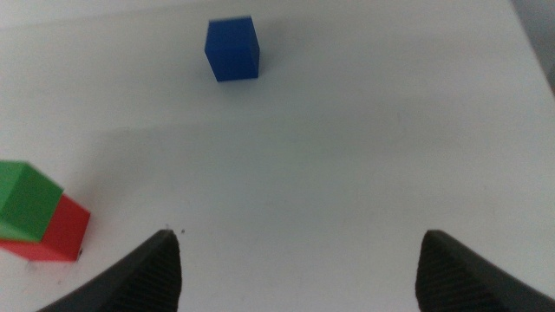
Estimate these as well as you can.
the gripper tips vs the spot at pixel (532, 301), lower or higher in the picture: higher
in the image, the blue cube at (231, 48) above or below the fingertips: above
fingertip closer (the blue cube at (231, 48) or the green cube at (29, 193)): green cube
